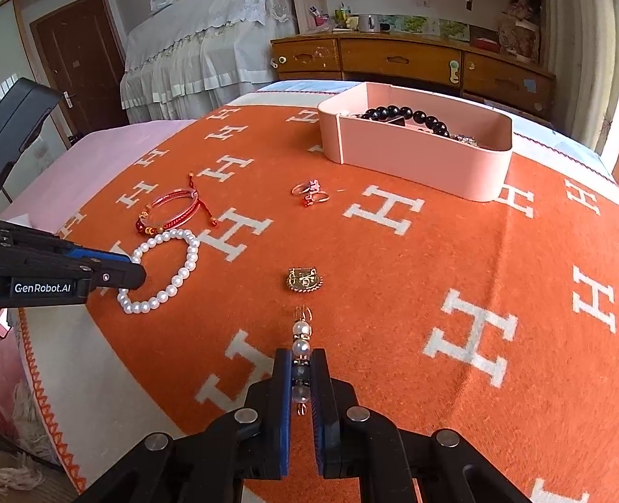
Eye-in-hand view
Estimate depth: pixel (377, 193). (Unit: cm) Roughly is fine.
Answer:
21 cm.
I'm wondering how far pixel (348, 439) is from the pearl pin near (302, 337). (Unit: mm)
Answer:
63 mm.
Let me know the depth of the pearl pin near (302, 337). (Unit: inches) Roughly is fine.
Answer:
5 in.
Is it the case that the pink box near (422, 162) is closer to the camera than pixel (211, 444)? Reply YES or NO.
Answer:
NO.
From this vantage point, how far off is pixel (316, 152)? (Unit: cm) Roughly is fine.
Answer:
28 cm.
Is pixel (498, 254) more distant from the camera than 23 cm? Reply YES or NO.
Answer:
NO.
